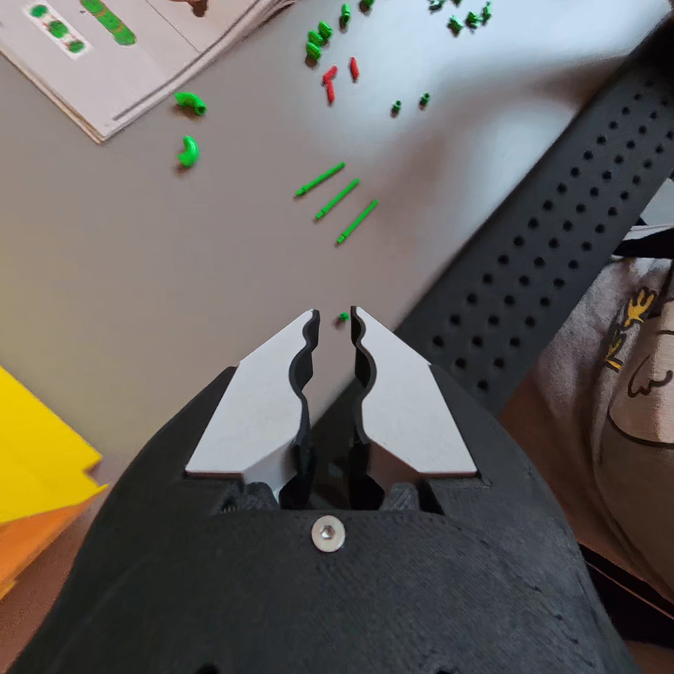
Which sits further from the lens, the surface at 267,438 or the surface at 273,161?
surface at 273,161
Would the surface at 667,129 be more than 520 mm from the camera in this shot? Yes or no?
No.
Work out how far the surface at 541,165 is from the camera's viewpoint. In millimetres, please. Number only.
242
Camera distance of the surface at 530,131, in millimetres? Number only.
259
